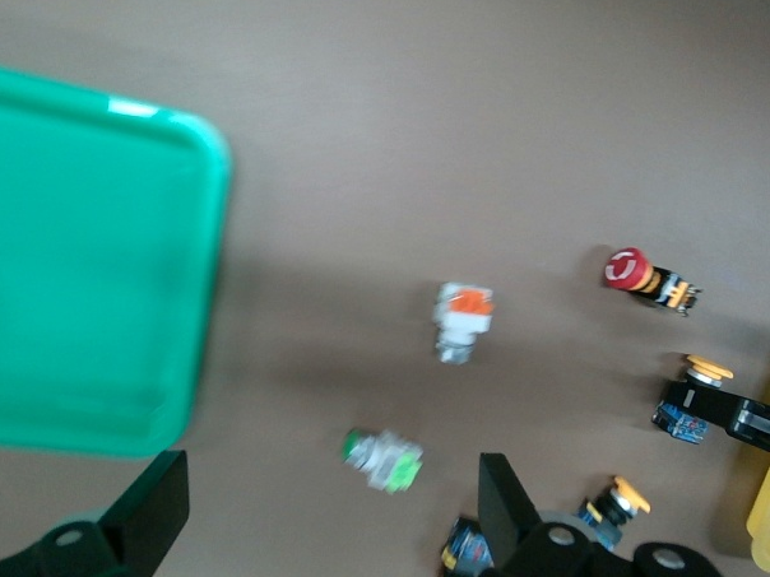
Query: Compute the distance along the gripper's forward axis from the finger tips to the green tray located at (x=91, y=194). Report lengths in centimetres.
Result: ~21.1 centimetres.
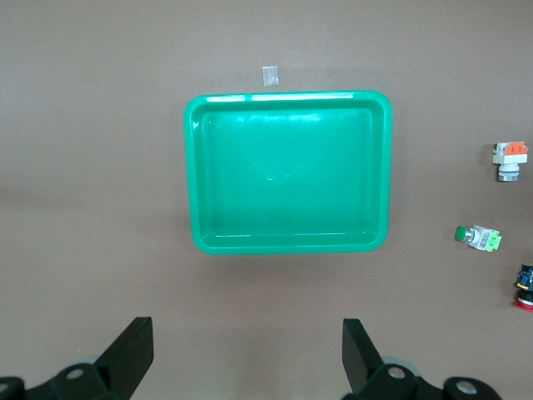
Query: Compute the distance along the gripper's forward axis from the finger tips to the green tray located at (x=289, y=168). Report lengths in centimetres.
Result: ~40.2 centimetres.
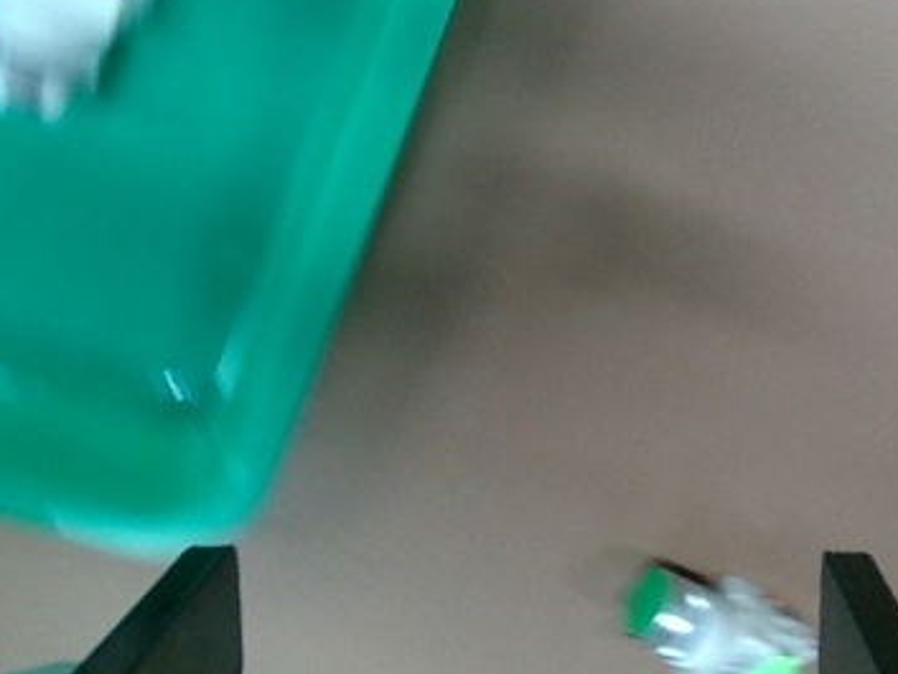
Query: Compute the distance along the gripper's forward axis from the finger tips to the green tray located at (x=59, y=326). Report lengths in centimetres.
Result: ~14.2 centimetres.
